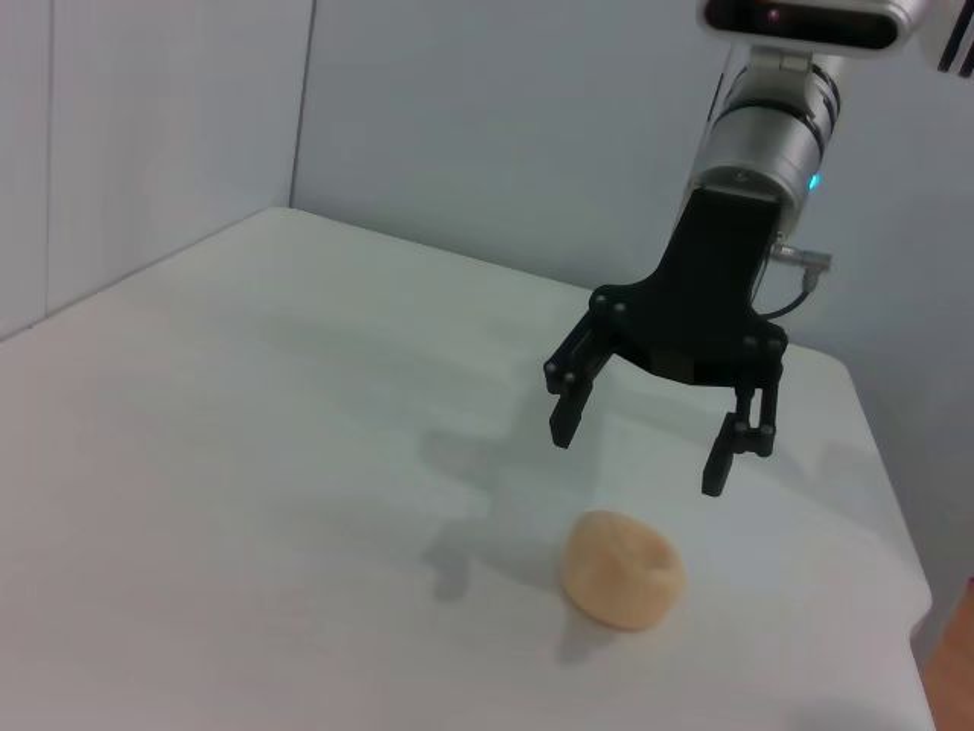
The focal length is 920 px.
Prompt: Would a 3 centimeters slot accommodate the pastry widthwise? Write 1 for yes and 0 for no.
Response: 0

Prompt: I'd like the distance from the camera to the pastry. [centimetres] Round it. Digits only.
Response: 45

